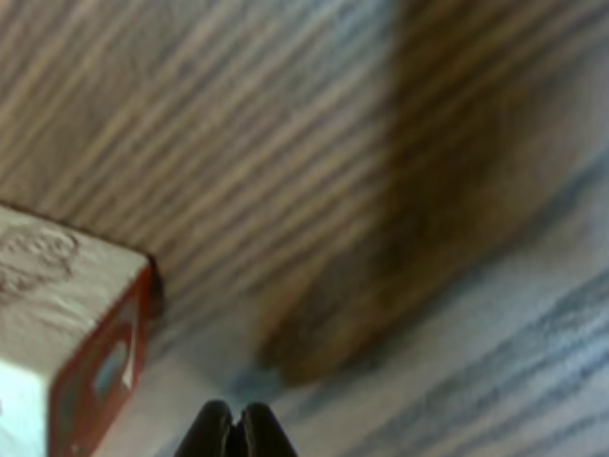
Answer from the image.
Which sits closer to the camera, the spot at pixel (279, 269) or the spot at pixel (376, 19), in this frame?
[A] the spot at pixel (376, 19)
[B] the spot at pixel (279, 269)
[A] the spot at pixel (376, 19)
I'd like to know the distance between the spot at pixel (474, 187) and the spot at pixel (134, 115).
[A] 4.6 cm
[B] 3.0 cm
[A] 4.6 cm
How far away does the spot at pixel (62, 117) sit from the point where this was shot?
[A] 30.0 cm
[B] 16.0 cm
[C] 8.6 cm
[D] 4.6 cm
[C] 8.6 cm
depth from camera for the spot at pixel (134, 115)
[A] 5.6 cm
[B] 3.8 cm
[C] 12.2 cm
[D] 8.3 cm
[D] 8.3 cm
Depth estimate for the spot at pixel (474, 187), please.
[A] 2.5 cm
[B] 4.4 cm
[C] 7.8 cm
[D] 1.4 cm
[C] 7.8 cm
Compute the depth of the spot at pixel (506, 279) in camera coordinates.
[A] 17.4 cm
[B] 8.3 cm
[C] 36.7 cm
[B] 8.3 cm
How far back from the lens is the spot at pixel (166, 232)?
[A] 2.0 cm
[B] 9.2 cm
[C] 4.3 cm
[B] 9.2 cm
